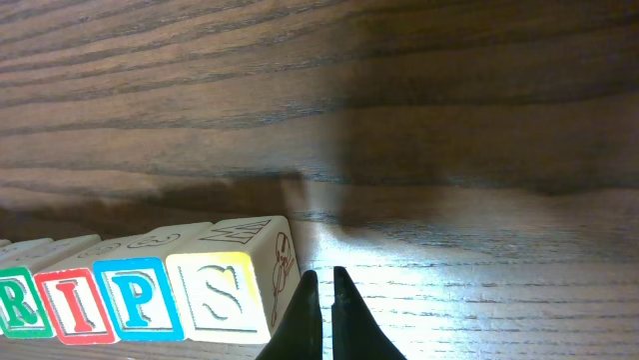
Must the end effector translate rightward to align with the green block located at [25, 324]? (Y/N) N.
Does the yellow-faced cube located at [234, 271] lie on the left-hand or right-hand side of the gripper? Left.
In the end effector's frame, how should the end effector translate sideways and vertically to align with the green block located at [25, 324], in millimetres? 113 millimetres to the left / 32 millimetres down.
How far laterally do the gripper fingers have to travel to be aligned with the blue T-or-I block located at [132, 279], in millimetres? 59 millimetres to the left.
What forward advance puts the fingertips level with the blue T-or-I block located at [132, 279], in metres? 0.008 metres.
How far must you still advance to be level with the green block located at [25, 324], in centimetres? 1.8 centimetres.
